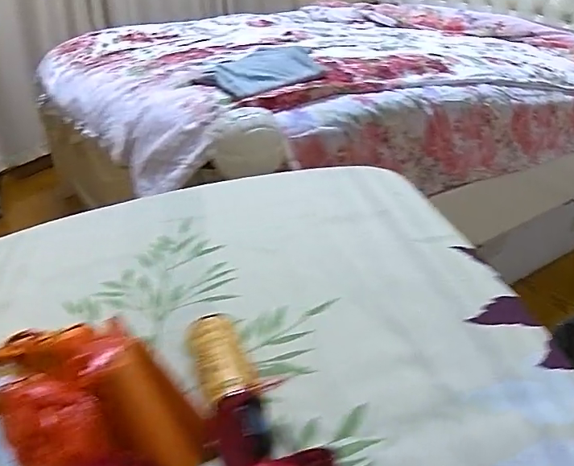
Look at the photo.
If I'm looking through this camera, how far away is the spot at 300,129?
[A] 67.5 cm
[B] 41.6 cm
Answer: A
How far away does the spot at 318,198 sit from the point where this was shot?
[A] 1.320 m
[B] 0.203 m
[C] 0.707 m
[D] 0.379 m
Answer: D
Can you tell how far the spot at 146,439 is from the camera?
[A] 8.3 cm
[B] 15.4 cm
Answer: B
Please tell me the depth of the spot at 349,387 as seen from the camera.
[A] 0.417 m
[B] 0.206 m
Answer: B
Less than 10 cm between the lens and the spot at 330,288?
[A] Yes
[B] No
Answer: B
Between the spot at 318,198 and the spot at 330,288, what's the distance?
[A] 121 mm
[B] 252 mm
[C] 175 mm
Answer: A
